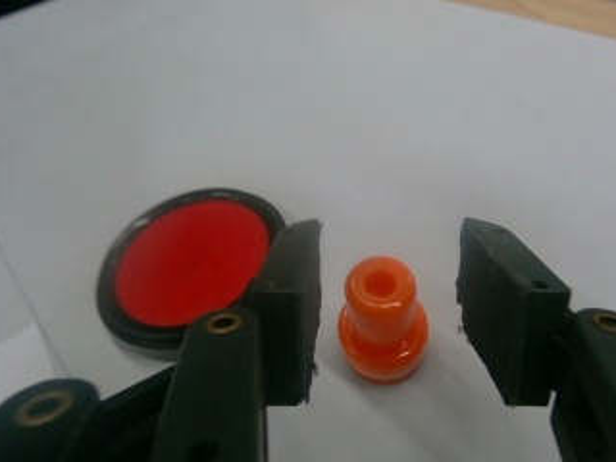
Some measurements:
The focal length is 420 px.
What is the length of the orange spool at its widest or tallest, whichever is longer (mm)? 38 millimeters
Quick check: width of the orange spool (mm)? 26 millimeters
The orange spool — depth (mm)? 107 millimeters
